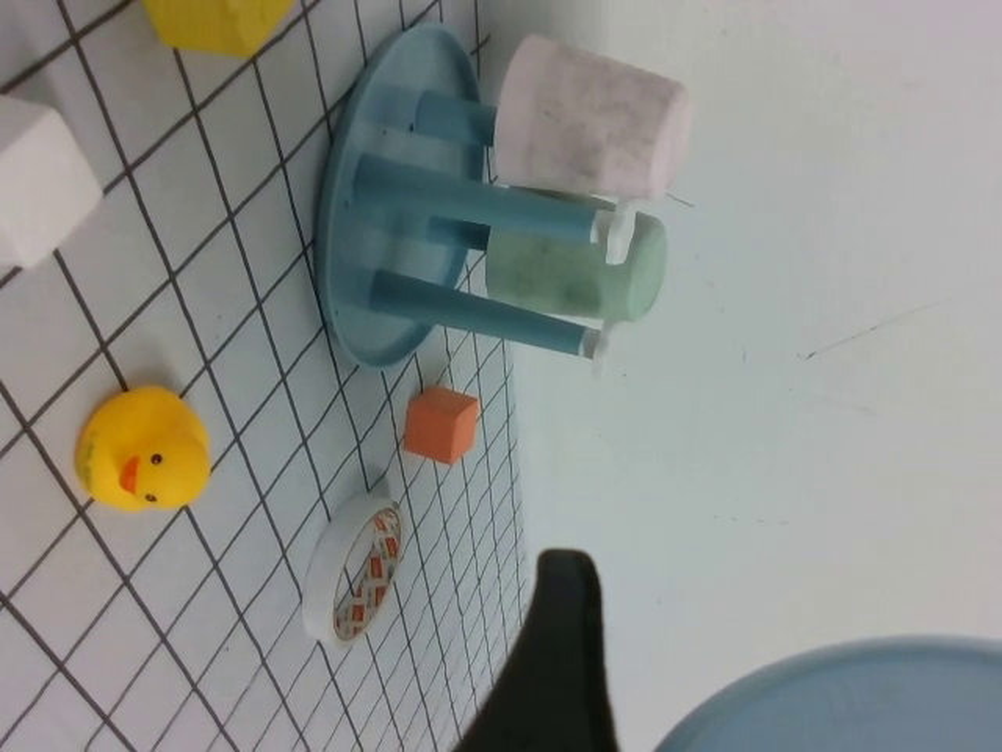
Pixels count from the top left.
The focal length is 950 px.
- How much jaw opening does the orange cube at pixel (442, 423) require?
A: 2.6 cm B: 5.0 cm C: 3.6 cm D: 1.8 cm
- B
